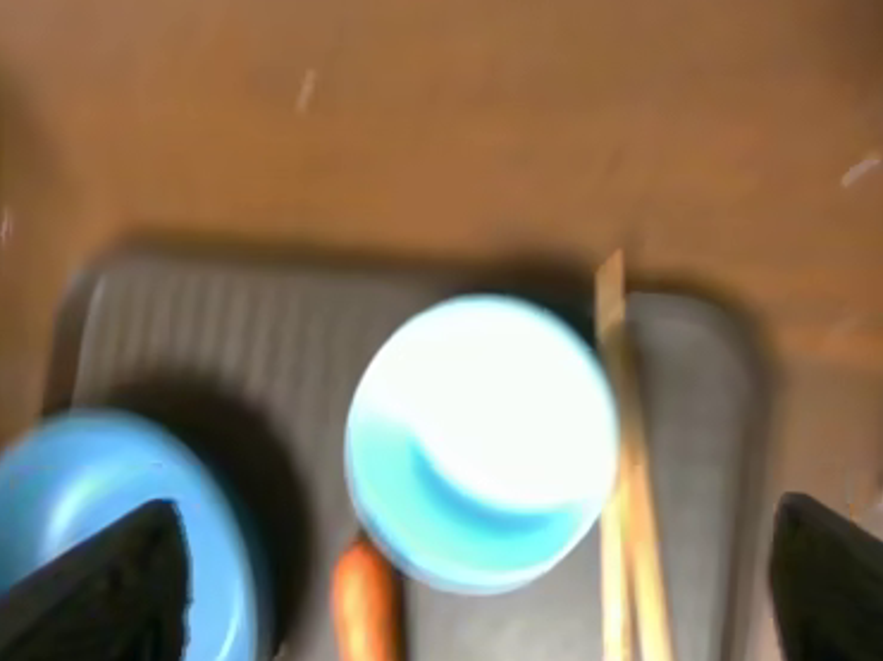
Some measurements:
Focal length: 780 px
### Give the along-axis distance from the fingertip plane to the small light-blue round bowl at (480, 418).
About 23.5 centimetres.

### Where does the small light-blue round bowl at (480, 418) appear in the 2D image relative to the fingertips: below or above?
Above.

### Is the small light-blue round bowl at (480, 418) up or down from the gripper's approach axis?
Down.

